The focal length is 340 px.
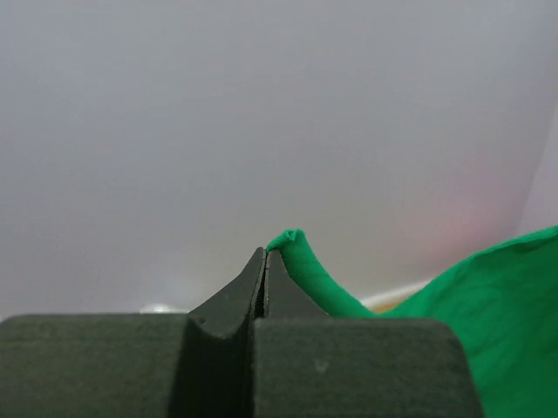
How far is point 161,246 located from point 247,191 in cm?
18.1

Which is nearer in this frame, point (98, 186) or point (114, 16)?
point (114, 16)

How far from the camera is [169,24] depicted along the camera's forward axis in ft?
1.491

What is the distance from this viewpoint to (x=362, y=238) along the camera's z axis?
75.7 centimetres

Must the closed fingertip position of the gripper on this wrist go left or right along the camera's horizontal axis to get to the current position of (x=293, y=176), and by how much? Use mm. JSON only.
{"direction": "right", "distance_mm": 29}

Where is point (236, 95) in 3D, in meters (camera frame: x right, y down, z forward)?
(-0.069, -0.182, 0.527)

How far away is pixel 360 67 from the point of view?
1.883ft

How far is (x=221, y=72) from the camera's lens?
0.504 m

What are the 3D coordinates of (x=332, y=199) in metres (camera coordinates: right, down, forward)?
(0.102, -0.027, 0.683)

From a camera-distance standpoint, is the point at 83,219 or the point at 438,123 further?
the point at 438,123

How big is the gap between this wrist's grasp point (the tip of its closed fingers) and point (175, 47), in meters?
0.429

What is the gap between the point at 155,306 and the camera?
24.77 inches

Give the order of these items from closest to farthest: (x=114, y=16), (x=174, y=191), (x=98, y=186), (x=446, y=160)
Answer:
(x=114, y=16) < (x=98, y=186) < (x=174, y=191) < (x=446, y=160)

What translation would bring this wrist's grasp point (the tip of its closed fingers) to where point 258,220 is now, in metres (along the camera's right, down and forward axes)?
(-0.037, -0.004, 0.498)

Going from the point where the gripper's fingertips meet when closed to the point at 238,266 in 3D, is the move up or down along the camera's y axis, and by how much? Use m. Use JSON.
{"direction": "down", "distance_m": 0.088}

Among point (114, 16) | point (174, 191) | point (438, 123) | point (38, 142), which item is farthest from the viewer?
point (438, 123)

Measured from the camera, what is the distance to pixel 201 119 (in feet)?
1.726

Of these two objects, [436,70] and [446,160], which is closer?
[436,70]

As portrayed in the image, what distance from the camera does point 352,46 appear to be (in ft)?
1.810

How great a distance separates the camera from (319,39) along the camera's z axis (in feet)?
1.735

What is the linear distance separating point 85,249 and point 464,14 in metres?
0.764

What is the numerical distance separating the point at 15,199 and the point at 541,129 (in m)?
1.052

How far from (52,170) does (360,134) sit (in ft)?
1.666

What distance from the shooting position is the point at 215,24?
0.473 metres

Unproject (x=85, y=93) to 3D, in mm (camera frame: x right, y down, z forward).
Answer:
(-266, -162, 458)

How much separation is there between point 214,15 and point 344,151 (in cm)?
31.5

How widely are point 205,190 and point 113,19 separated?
0.891 ft
